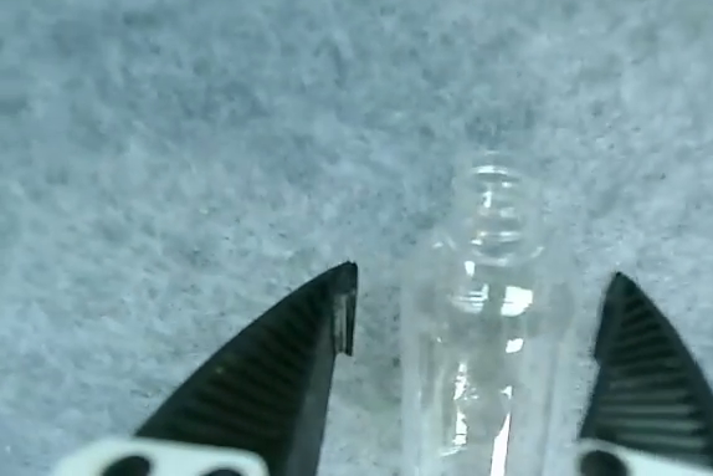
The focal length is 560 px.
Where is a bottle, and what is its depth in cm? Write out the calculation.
Location: (487, 307)
Opposite edges: (401, 313), (570, 313)
Span in the image = 570 - 401 = 169 px
Real span: about 4.5 cm
Distance = focal length * real span / span in the image = 560 * 4.5 / 169 = 14.9 cm
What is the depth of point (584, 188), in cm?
13.7
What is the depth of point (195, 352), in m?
0.17
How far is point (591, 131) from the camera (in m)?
0.13
